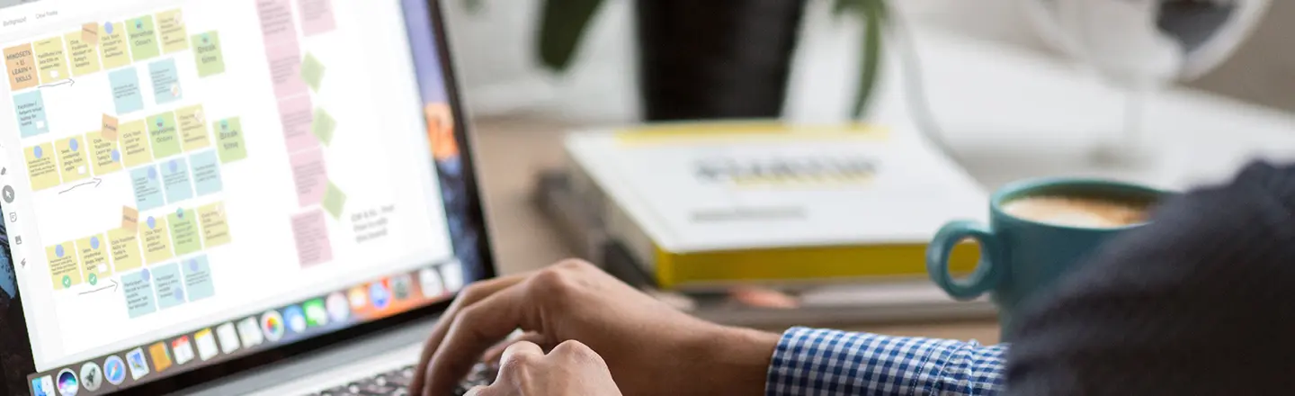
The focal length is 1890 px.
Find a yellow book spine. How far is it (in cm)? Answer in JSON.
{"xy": [802, 265], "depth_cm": 108.5}
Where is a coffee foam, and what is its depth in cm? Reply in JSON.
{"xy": [1077, 211], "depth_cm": 97.7}
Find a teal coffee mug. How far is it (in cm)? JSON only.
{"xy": [1038, 238], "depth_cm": 94.8}
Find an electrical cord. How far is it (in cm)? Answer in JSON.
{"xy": [915, 85], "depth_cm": 143.9}
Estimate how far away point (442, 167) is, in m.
1.00
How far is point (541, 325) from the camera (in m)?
0.94
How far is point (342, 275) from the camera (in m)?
0.96
